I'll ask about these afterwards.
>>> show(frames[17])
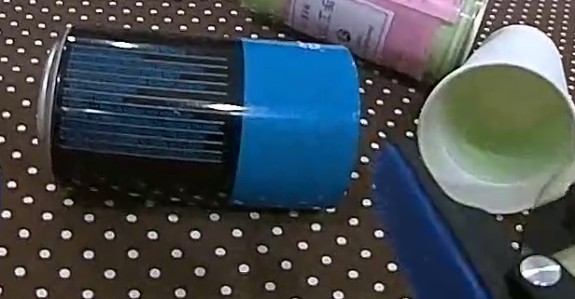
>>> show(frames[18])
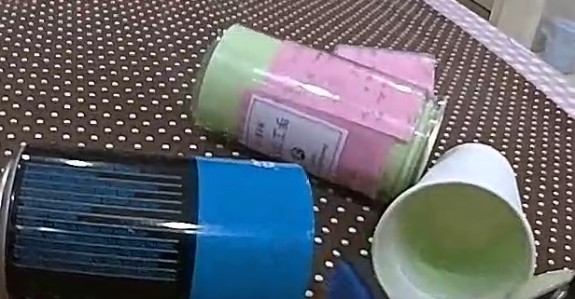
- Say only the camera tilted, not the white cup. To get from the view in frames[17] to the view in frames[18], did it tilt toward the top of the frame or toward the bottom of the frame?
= toward the top of the frame
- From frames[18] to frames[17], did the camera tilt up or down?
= down
